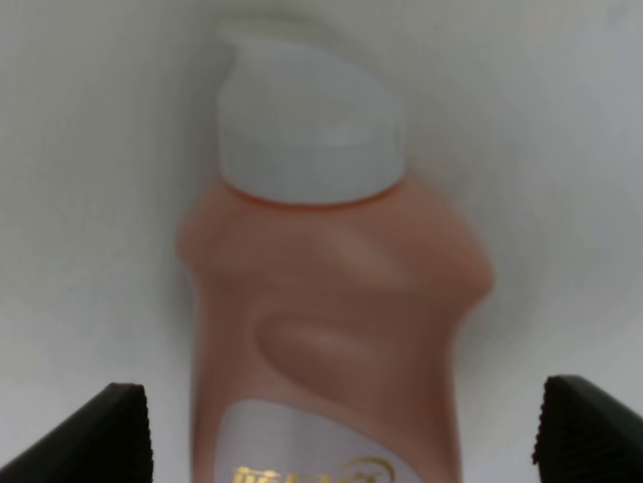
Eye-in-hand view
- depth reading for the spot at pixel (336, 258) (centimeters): 10
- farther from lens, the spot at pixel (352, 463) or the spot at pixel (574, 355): spot at pixel (574, 355)
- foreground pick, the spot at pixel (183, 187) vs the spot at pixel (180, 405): spot at pixel (183, 187)
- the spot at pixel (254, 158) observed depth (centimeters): 10
